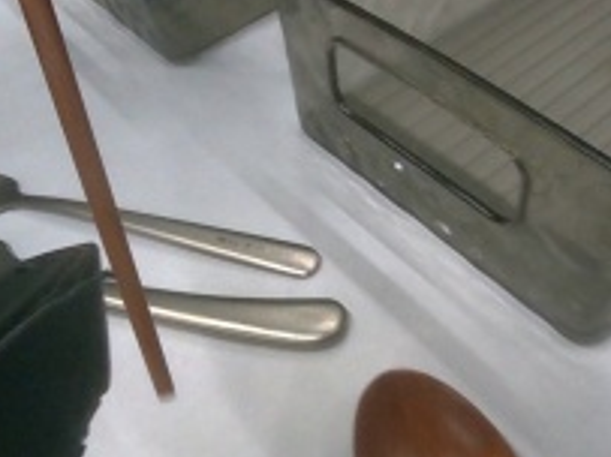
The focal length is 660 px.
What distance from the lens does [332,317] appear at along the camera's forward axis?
0.211 m

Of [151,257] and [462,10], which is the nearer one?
[151,257]

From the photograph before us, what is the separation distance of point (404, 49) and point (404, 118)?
7.8 cm

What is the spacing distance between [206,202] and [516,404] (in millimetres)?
136

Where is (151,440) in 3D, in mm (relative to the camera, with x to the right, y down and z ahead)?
(-46, 64, 197)

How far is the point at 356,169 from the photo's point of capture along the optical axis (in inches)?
9.90

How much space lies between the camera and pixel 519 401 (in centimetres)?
19.0

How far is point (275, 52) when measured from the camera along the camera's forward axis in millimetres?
312

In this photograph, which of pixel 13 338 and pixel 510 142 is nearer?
pixel 13 338

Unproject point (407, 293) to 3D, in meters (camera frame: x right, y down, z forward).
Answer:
(0.035, 0.022, 0.219)

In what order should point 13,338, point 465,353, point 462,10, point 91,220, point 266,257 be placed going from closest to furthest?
point 13,338, point 465,353, point 266,257, point 91,220, point 462,10

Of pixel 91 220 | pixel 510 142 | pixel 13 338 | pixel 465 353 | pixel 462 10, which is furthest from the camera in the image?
pixel 462 10

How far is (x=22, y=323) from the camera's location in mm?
69

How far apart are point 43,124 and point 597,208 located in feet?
0.788

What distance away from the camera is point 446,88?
0.585 feet

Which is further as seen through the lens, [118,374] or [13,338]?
[118,374]

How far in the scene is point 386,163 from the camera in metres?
0.230

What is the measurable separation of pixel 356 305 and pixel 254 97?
119mm

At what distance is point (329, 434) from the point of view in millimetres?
191

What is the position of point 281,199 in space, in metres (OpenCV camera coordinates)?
(-0.009, -0.011, 0.253)

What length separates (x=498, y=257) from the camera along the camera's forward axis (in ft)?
0.668

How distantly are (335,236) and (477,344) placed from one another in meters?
0.065

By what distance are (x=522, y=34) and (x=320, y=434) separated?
205 mm
